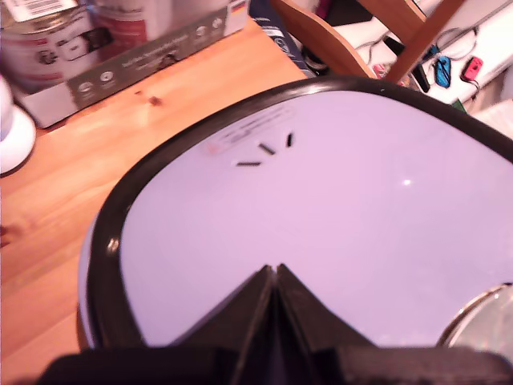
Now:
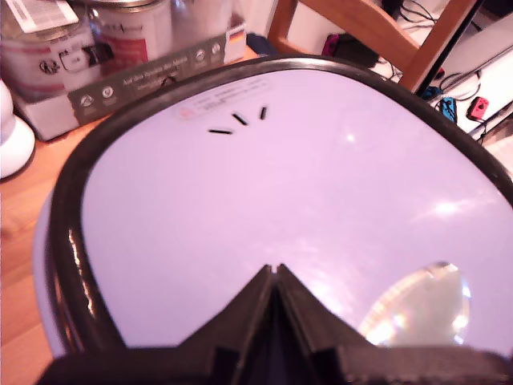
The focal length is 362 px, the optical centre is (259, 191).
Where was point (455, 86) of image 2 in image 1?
[451, 43]
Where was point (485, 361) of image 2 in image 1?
on the gripper
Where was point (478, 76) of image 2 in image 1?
[475, 33]
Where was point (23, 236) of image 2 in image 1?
[36, 232]
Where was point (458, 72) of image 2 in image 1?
[456, 27]
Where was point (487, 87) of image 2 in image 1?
[483, 45]
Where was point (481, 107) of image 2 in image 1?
[475, 67]
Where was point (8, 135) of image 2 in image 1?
[8, 129]
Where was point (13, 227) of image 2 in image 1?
[23, 223]
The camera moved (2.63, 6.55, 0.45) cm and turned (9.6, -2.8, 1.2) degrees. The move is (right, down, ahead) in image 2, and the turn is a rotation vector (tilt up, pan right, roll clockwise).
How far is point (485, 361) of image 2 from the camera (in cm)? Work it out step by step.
Match in image 1: it moves with the camera, so can't triangulate
Depth by eye ≈ 5.3 cm
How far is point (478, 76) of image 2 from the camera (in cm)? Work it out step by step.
Match in image 1: (475, 33)
Lens distortion: small
Corrected for the turn = (475, 33) rotated by (-9.6, 2.8, -1.2) degrees = (484, 93)
Parallax in y = 93 − 76 = 17 px
Pixels from centre = 93 − 191 = -98 px
Depth = (focal length × move down − pixels from centre × move ahead) / parallax = (362 × 6.55 − (-98) × 0.45) / 17 = (2371.1 − (-44.1)) / 17 = 2415.2 / 17 = 142.1 cm
